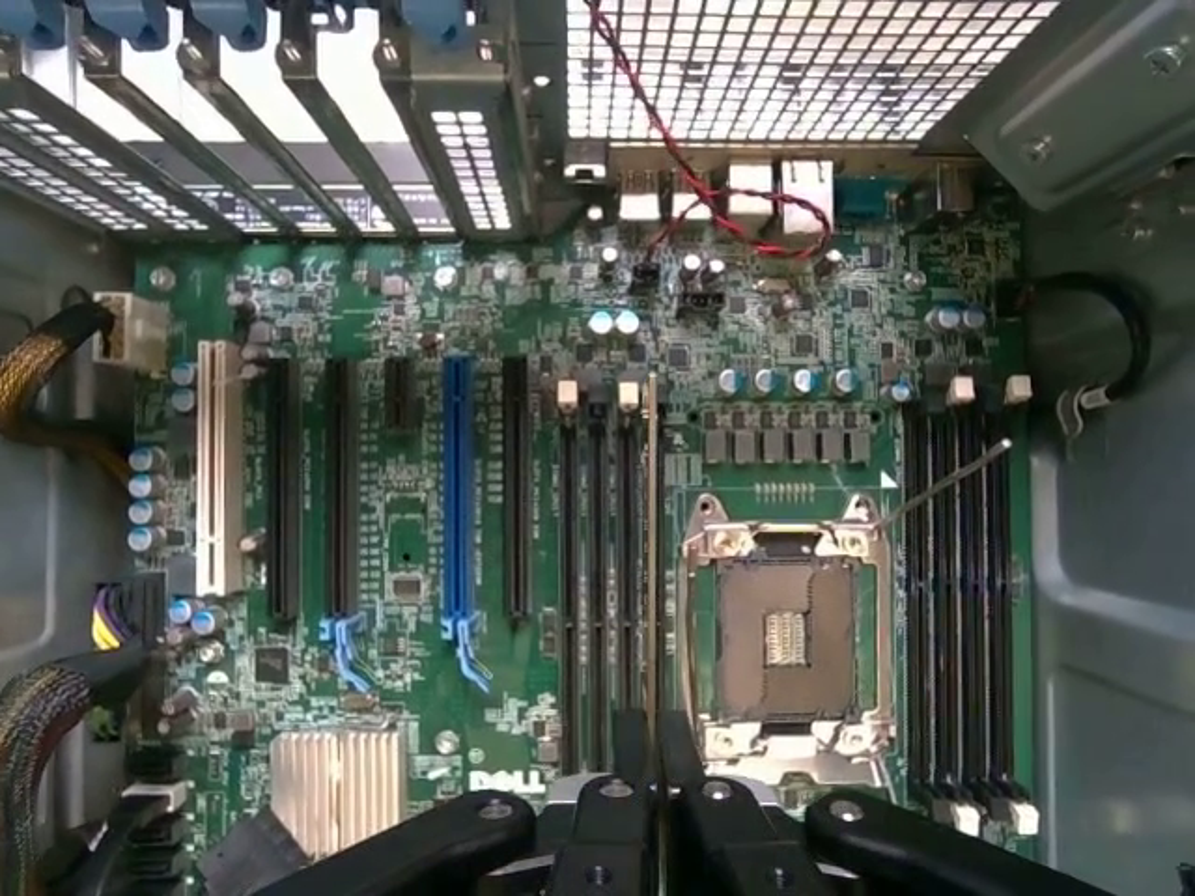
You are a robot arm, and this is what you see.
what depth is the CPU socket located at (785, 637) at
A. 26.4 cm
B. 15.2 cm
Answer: A
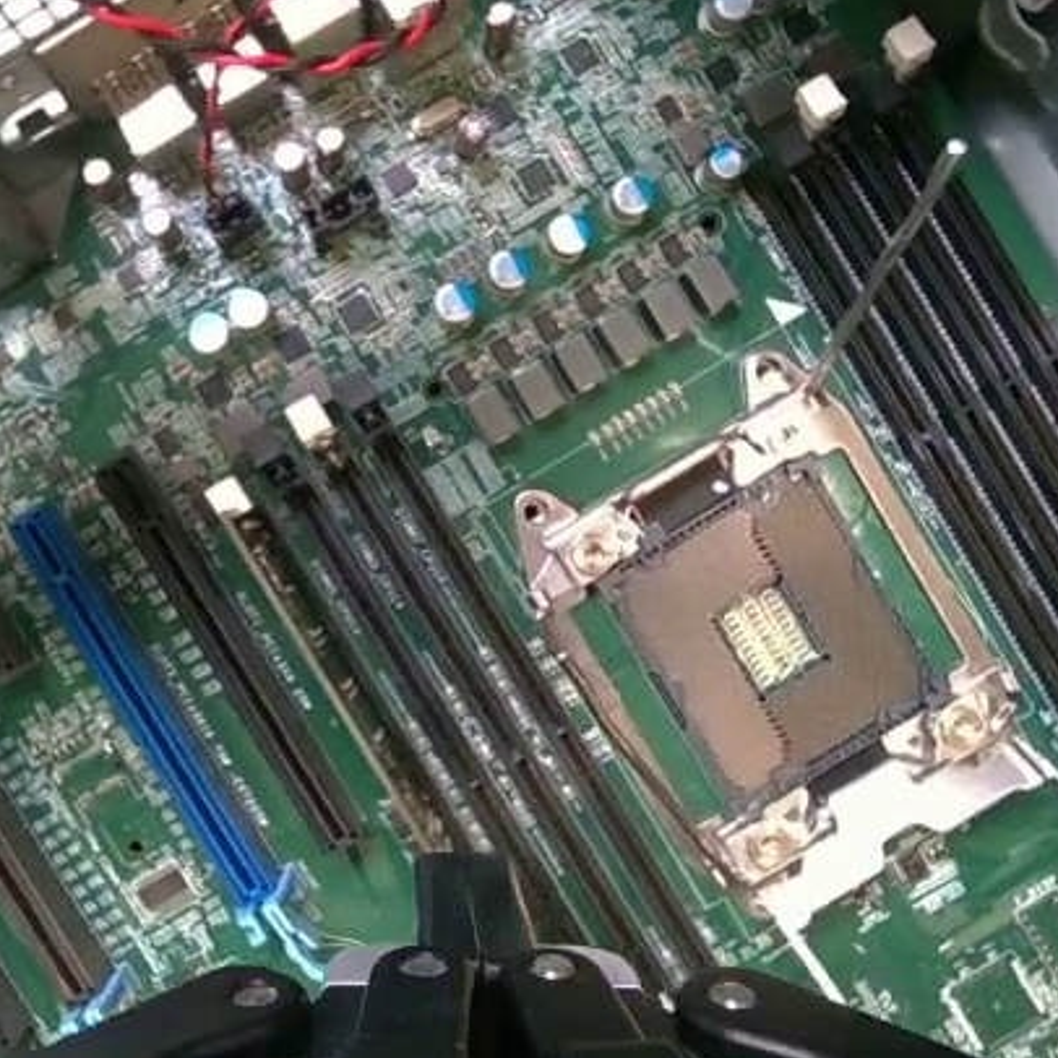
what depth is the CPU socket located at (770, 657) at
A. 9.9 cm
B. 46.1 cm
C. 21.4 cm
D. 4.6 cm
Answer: C
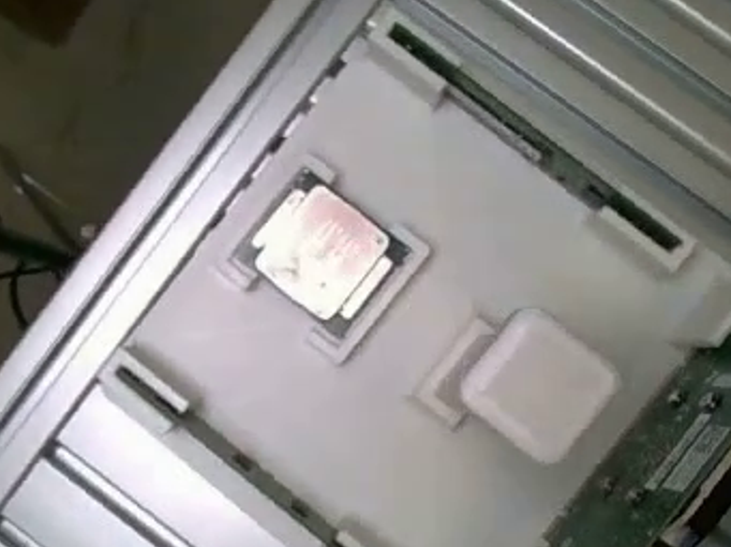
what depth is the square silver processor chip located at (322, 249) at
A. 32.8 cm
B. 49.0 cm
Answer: A
